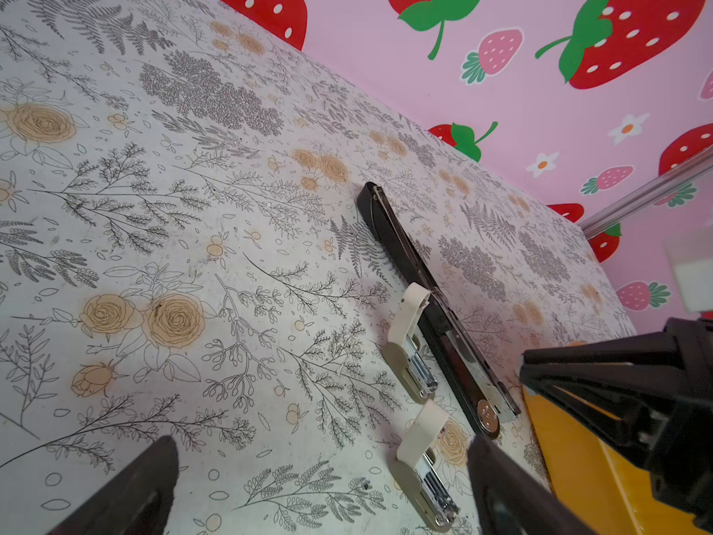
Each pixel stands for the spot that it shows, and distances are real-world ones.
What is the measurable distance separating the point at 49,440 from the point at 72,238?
121 millimetres

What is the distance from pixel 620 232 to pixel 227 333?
39.33 inches

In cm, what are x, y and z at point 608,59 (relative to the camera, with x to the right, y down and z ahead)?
(43.1, -33.6, 58.6)

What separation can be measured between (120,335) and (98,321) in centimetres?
1.6

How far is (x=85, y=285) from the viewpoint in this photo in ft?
0.592

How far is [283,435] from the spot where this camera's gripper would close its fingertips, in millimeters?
136

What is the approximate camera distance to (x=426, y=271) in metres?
0.349

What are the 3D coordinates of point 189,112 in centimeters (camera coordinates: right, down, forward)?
(-17.7, -15.2, 30.3)

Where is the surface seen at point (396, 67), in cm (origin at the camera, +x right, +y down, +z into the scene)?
(6.8, -33.6, 56.6)

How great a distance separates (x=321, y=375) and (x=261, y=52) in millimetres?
433

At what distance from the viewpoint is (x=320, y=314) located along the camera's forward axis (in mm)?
273

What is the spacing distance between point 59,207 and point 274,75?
327 mm

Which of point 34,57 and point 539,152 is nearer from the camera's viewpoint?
point 34,57

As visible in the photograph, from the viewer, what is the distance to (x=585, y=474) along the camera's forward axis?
0.987 ft

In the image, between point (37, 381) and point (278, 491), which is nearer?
point (37, 381)

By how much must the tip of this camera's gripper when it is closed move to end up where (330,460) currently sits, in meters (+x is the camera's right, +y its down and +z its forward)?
(-0.009, 0.080, 0.125)

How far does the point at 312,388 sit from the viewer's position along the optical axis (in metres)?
0.235

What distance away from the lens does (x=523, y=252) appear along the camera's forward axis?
586mm

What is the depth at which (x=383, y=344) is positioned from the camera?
0.977 ft

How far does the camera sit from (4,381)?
0.139 m

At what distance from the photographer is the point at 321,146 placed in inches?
15.89

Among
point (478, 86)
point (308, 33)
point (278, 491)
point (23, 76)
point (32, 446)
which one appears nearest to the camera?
point (32, 446)

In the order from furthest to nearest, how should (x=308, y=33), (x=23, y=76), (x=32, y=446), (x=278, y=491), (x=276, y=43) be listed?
(x=308, y=33) > (x=276, y=43) > (x=23, y=76) > (x=278, y=491) > (x=32, y=446)

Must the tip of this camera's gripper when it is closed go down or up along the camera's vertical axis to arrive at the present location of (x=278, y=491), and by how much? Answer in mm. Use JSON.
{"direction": "down", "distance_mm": 84}

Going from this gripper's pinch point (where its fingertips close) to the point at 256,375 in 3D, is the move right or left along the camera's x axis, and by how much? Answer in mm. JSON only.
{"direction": "left", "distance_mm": 65}

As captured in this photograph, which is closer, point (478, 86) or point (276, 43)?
point (276, 43)

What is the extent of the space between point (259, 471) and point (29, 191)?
241 mm
